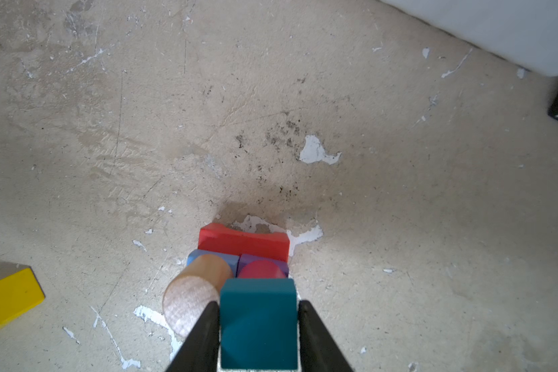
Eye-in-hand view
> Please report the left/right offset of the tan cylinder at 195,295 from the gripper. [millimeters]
27 mm to the left, approximately.
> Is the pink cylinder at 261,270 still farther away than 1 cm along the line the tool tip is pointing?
yes
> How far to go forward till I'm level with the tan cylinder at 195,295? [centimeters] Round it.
Around 1 cm forward.
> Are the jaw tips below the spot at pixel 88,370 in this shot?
No.
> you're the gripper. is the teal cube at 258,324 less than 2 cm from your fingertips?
yes
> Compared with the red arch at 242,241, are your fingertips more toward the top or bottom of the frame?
The fingertips are closer to the bottom edge than the red arch at 242,241.
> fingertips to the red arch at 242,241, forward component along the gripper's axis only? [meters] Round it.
0.05 m along the approach axis.
